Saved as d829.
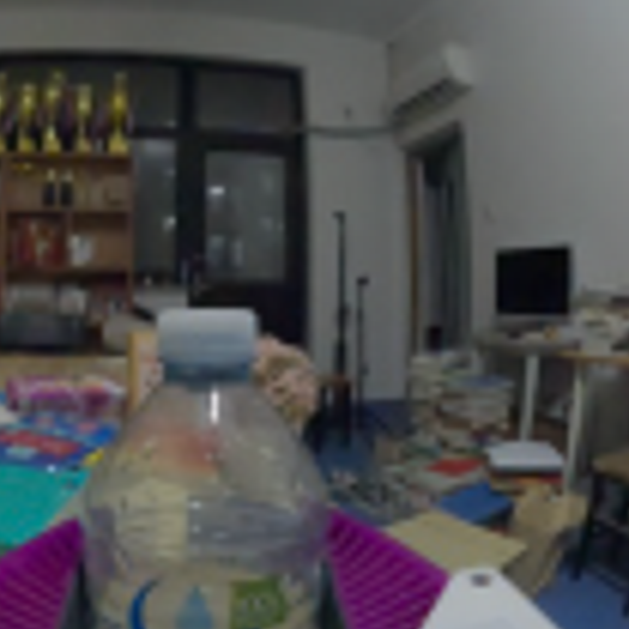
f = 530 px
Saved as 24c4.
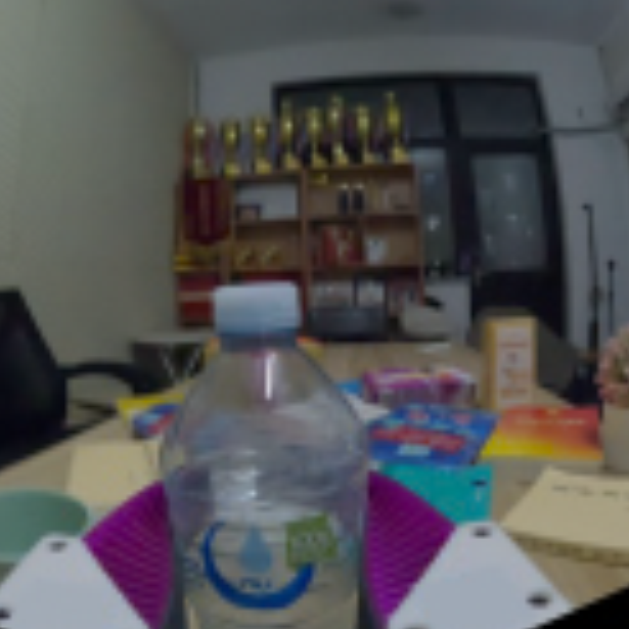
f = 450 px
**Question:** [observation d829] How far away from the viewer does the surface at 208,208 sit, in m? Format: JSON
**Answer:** {"result_m": 3.66}

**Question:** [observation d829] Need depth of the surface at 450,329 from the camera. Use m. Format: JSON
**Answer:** {"result_m": 3.86}

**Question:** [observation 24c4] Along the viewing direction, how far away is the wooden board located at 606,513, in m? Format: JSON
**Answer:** {"result_m": 0.30}

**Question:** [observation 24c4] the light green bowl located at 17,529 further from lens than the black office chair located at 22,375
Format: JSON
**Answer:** {"result": false}

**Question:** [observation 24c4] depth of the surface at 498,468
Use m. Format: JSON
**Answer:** {"result_m": 0.45}

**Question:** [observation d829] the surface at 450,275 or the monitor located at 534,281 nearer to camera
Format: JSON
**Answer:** {"result": "monitor located at 534,281"}

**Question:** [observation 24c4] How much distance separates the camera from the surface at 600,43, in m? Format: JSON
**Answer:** {"result_m": 2.86}

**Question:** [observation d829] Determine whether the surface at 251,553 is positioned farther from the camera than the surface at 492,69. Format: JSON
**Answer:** {"result": false}

